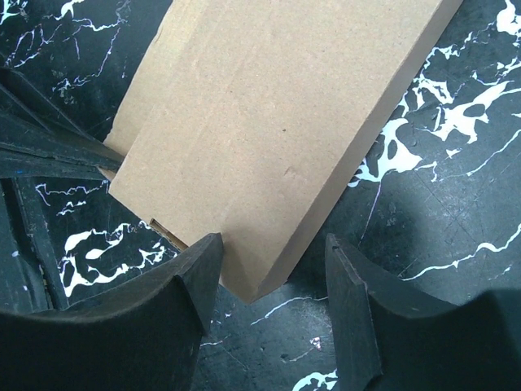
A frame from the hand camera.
The cardboard @ (273, 79) sits 2.7 in from the gripper's fingertips.
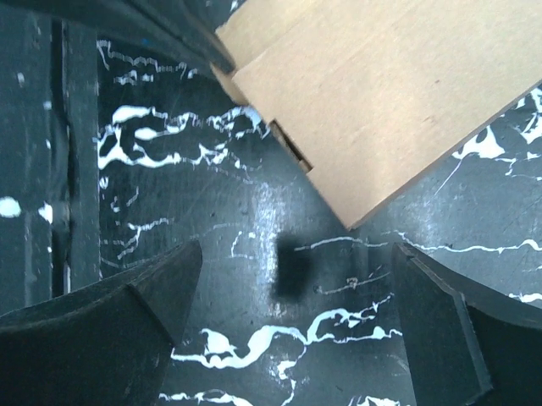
The cardboard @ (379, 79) sits 3.3 in from the gripper's fingertips.
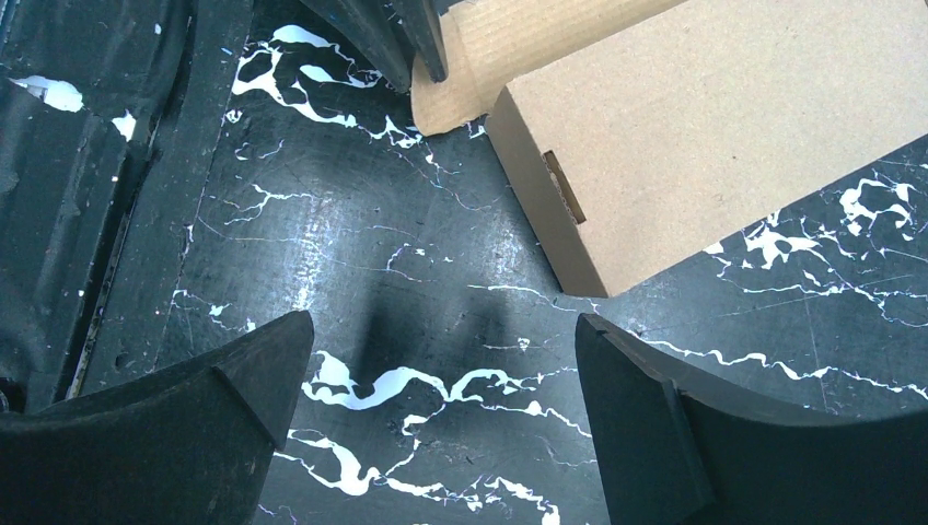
The cardboard @ (732, 103) sits 5.7 in from the gripper's fingertips.
